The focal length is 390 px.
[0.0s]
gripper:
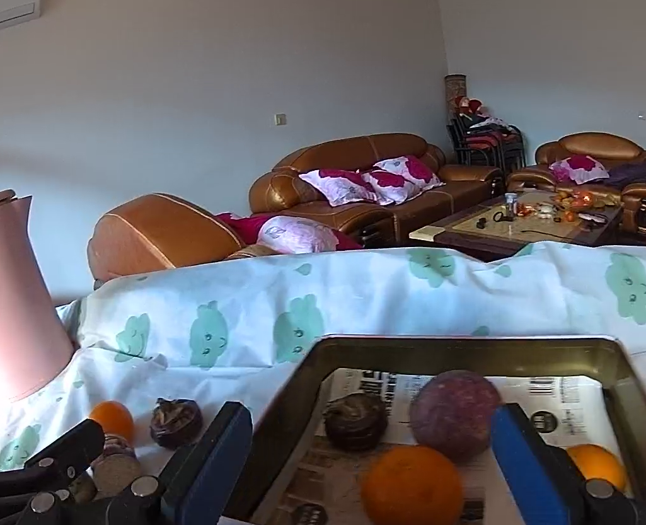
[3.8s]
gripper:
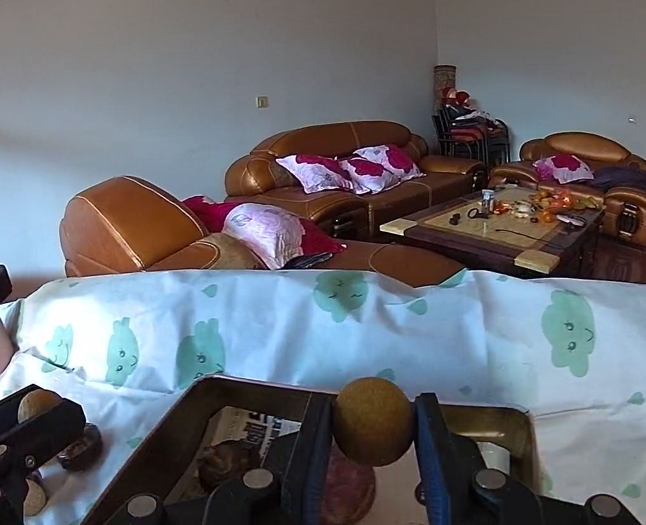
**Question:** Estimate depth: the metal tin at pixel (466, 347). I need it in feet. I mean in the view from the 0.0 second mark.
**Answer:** 0.7

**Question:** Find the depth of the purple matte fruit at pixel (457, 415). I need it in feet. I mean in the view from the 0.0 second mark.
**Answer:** 0.5

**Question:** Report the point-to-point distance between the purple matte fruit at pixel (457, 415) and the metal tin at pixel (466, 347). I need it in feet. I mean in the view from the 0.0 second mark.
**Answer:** 0.2

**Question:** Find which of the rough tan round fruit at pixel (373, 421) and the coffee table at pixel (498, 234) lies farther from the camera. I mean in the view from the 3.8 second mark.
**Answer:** coffee table

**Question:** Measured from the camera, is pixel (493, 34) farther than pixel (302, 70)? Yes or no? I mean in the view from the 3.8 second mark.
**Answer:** Yes.

